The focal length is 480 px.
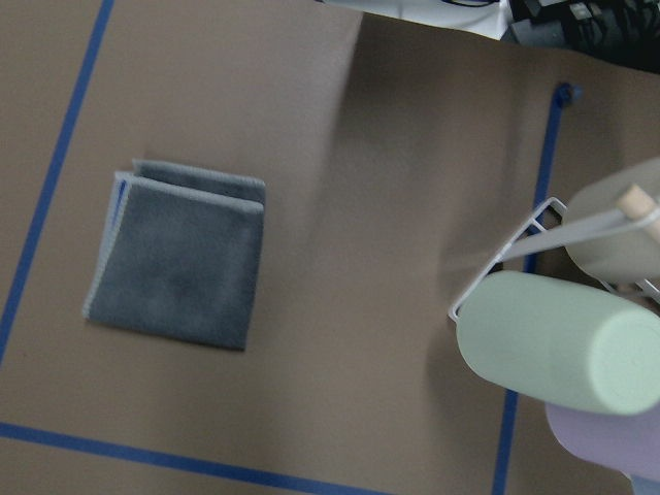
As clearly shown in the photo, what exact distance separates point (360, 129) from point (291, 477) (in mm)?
283

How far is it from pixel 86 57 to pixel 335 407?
0.35 meters

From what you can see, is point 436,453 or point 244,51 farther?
point 244,51

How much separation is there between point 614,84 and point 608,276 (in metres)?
0.19

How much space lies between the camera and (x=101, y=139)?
38.9 centimetres

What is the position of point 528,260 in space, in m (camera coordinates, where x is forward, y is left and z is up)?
(0.398, -0.164, -0.012)

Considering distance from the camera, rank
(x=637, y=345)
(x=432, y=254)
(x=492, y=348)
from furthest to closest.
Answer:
(x=432, y=254)
(x=492, y=348)
(x=637, y=345)

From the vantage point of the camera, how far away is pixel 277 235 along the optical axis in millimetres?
386

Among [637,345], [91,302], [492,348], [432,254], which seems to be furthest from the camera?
[432,254]

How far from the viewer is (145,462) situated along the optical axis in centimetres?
35.7

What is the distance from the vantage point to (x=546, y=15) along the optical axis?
492 mm

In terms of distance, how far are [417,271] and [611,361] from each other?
0.585ft

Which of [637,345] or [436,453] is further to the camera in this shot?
[436,453]

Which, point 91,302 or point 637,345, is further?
point 91,302

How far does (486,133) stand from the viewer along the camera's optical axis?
40.9cm

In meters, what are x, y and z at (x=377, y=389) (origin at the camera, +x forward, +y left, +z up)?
(0.375, -0.037, -0.113)

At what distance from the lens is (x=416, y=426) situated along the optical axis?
0.37 meters

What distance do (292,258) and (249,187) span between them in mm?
66

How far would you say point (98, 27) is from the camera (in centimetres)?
40.3

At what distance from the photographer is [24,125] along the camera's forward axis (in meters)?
0.39

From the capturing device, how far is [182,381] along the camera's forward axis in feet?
1.20

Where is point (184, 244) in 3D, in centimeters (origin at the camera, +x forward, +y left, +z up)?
(36.9, 11.4, 0.1)

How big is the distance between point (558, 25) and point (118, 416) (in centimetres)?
55.2
